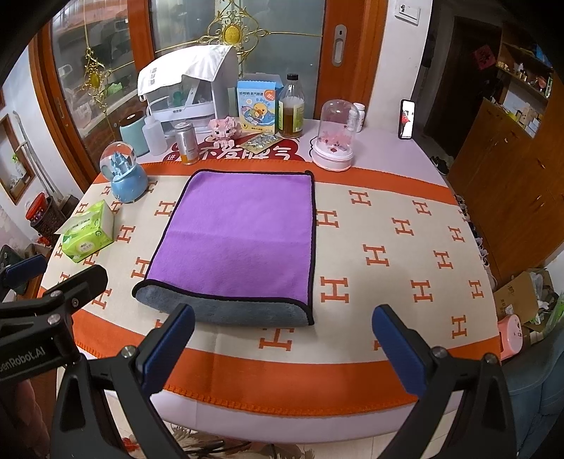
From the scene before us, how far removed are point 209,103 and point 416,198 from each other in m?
0.641

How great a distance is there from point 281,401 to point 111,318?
321mm

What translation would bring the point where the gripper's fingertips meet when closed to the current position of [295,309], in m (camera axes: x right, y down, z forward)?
(0.017, 0.057, 0.165)

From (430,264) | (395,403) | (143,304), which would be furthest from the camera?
(430,264)

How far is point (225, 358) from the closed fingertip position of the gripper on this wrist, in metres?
0.208

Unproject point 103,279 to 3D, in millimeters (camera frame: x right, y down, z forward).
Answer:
(-116, 23, 102)

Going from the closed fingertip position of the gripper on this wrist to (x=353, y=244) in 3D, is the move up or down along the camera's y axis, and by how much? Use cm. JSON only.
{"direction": "up", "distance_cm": 3.3}

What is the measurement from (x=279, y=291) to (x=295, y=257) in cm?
6.7

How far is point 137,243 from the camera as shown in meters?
0.372

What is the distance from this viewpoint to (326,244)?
385 millimetres

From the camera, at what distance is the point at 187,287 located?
324 millimetres

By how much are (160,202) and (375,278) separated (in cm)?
47.6

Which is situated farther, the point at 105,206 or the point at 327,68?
the point at 327,68

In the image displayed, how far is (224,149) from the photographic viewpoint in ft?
1.828

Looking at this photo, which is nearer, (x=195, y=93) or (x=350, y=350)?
(x=350, y=350)

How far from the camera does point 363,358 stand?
0.273 metres

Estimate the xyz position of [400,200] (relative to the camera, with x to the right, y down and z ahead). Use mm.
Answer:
(285, -104, 462)

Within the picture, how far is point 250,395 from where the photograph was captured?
241 millimetres

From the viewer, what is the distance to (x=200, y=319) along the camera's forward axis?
289 mm

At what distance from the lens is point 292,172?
474 mm

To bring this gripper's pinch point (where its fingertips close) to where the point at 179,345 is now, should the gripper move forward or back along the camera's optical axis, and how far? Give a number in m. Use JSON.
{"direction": "back", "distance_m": 0.038}

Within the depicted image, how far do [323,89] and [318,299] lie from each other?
69.1 cm

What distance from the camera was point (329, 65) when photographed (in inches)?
20.90

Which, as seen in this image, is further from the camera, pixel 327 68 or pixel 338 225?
pixel 327 68

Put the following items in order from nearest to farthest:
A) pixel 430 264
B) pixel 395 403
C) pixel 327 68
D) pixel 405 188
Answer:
1. pixel 395 403
2. pixel 430 264
3. pixel 405 188
4. pixel 327 68

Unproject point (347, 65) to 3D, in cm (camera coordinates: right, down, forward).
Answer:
(21.8, -59.4, 51.7)

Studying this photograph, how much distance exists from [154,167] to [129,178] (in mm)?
136
